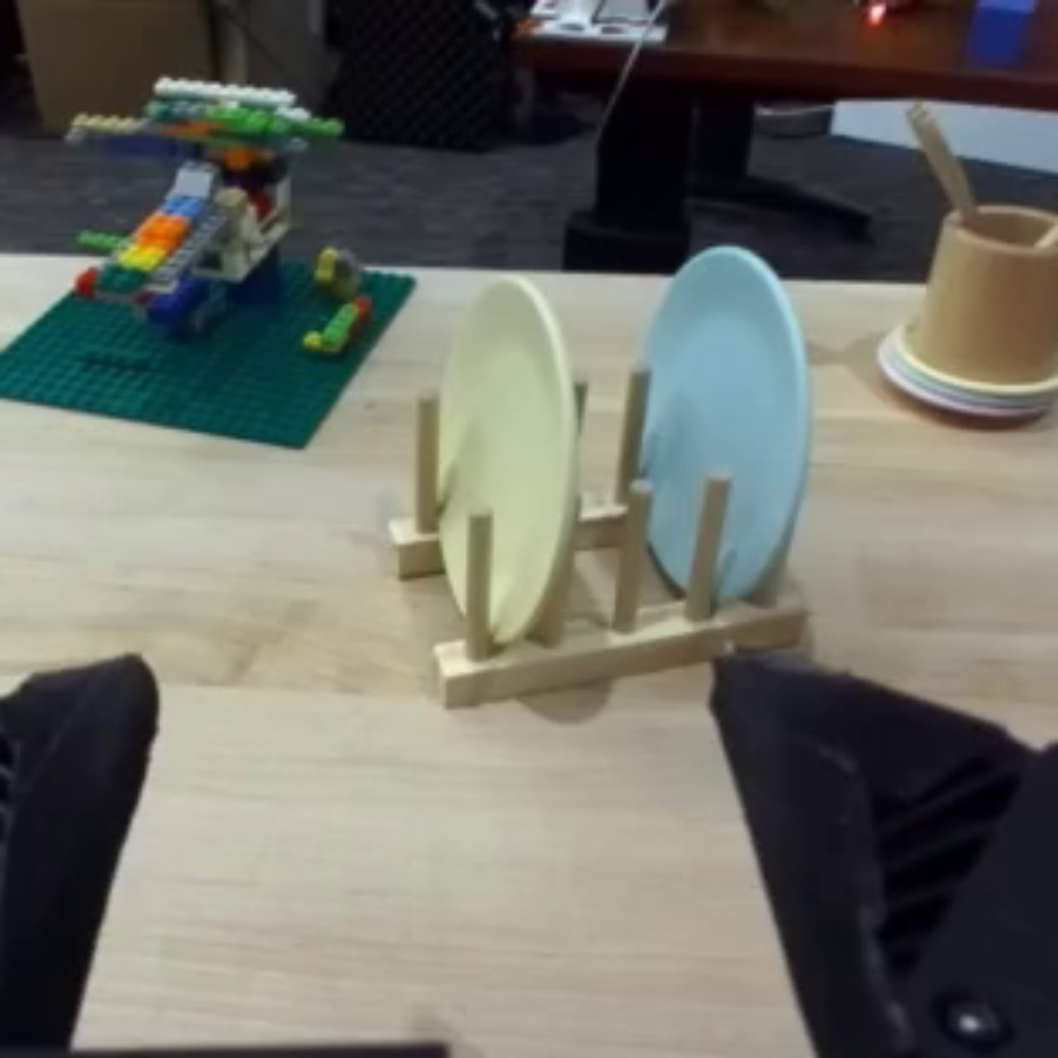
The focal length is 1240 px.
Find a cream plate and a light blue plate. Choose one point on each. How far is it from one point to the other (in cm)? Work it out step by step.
Cream plate: pixel (508, 414), depth ≈ 38.4 cm
Light blue plate: pixel (725, 414), depth ≈ 39.5 cm
Offset in the image plane ≈ 7.0 cm
Depth offset = 39.5 - 38.4 = 1.1 cm
Total distance = sqrt(offset in the image plane^2 + depth offset^2) = sqrt(7.0^2 + 1.1^2) = 7.1 cm
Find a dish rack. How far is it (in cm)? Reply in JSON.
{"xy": [620, 633], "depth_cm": 40.4}
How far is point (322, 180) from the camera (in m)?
3.00
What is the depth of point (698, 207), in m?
2.84
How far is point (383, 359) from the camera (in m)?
0.57
